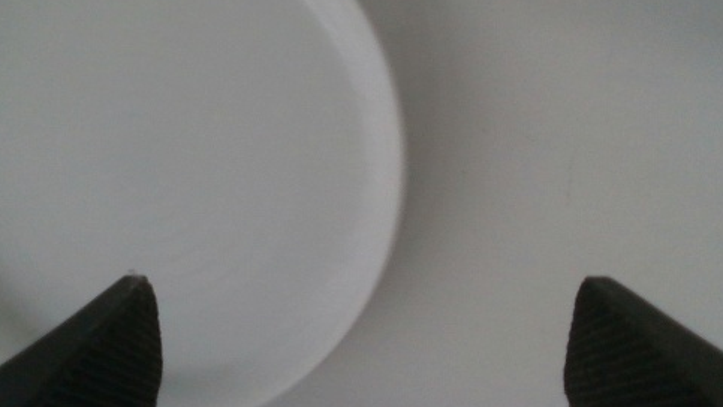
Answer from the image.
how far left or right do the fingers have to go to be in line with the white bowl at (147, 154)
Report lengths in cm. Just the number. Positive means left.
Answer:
6.9
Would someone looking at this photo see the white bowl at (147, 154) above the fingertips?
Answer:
yes
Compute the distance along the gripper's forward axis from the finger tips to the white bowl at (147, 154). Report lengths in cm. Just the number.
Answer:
12.0
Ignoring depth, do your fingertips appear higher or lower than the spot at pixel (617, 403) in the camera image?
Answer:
higher
